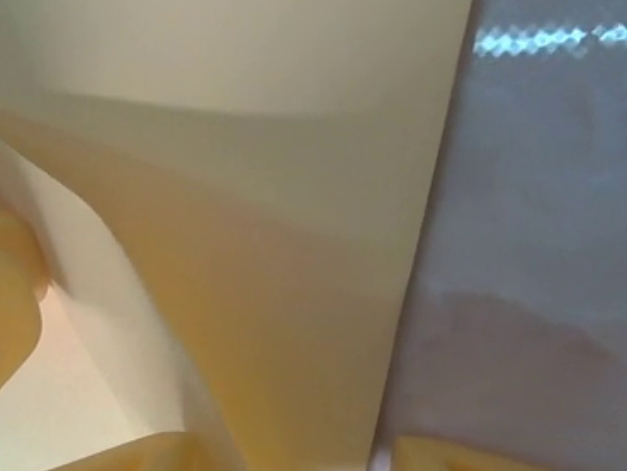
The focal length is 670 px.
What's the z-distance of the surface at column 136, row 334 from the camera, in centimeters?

10.8 cm.

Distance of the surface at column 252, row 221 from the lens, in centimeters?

9.1 cm.

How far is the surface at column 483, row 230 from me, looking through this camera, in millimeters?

76 mm.

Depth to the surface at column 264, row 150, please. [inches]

3.4 in.

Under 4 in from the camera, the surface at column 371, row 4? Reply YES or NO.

YES.

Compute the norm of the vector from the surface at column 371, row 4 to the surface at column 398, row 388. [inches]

1.9 in.

